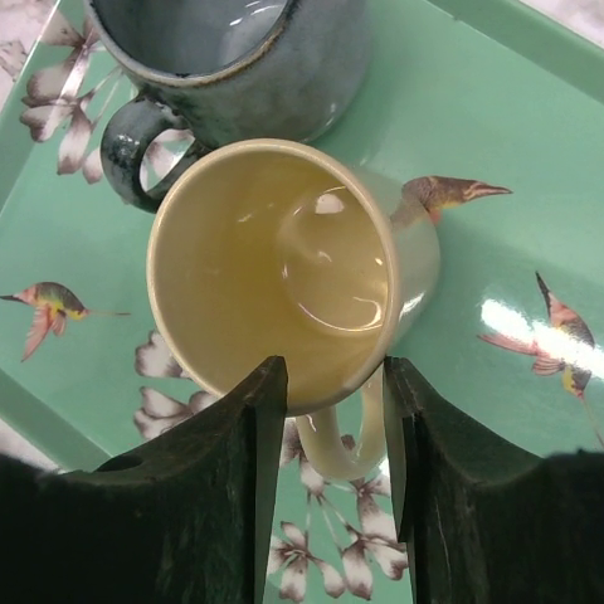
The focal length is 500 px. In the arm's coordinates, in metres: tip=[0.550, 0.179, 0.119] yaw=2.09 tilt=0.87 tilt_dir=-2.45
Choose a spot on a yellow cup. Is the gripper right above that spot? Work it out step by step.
Yellow cup: pixel (292, 254)
Going straight down, the gripper lands at: (343, 359)
Gap right in the picture ≈ -0.025 m
Gap up in the picture ≈ 0.036 m
Picture right, in the arm's axes = (cos(yaw), sin(yaw)) = (cos(2.09), sin(2.09)) = (-0.496, 0.868)
Picture up, in the arm's axes = (-sin(yaw), cos(yaw)) = (-0.868, -0.496)
Move = gap right × picture right + gap up × picture up = -0.025 × (-0.496, 0.868) + 0.036 × (-0.868, -0.496) = (-0.019, -0.040) m
New position = tip + move = (0.550, 0.179) + (-0.019, -0.040) = (0.531, 0.139) m
Distance to move = √((-0.019)² + (-0.040)²) = 0.044 m
Lined up (within 0.02 m)? 0.044 ≥ 0.02, so no
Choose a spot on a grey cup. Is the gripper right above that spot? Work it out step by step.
Grey cup: pixel (227, 69)
Going straight down, the gripper lands at: (343, 359)
Gap right in the picture ≈ -0.034 m
Gap up in the picture ≈ 0.092 m
Picture right, in the arm's axes = (cos(yaw), sin(yaw)) = (cos(2.09), sin(2.09)) = (-0.496, 0.868)
Picture up, in the arm's axes = (-sin(yaw), cos(yaw)) = (-0.868, -0.496)
Move = gap right × picture right + gap up × picture up = -0.034 × (-0.496, 0.868) + 0.092 × (-0.868, -0.496) = (-0.063, -0.075) m
New position = tip + move = (0.550, 0.179) + (-0.063, -0.075) = (0.487, 0.104) m
Distance to move = √((-0.063)² + (-0.075)²) = 0.098 m
Lined up (within 0.02 m)? 0.098 ≥ 0.02, so no
